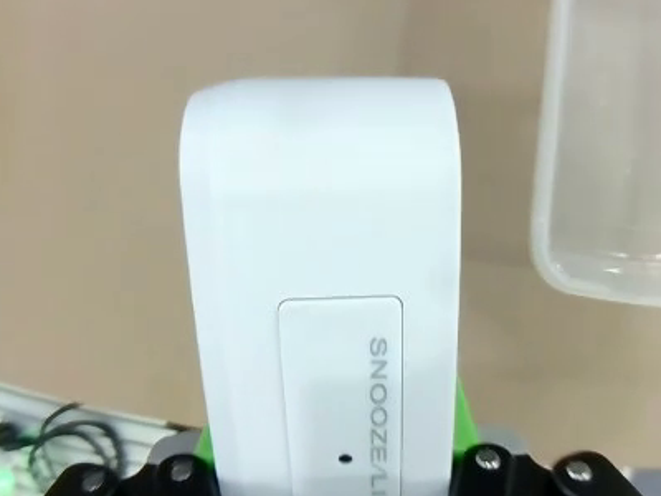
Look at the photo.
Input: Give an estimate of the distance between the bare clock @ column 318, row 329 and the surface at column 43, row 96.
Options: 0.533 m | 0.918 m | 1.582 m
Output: 0.533 m
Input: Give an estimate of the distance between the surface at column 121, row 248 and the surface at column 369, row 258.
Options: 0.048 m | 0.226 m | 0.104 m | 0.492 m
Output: 0.492 m
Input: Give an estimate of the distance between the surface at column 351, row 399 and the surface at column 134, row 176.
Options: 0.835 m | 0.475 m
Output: 0.475 m
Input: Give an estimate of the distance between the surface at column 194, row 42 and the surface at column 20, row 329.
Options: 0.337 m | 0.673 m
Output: 0.337 m
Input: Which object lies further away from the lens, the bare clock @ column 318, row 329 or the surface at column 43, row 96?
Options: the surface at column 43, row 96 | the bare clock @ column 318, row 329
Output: the surface at column 43, row 96
